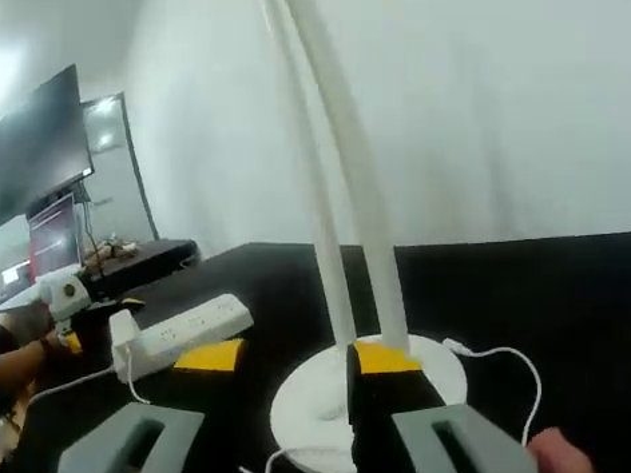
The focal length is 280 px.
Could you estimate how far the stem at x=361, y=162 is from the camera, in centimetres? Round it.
15
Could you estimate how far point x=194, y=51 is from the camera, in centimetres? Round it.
82
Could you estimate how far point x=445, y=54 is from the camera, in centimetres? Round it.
31
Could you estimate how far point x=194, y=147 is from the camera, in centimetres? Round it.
107
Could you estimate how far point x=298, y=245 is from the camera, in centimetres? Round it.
72
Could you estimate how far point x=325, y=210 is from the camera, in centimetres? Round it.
15
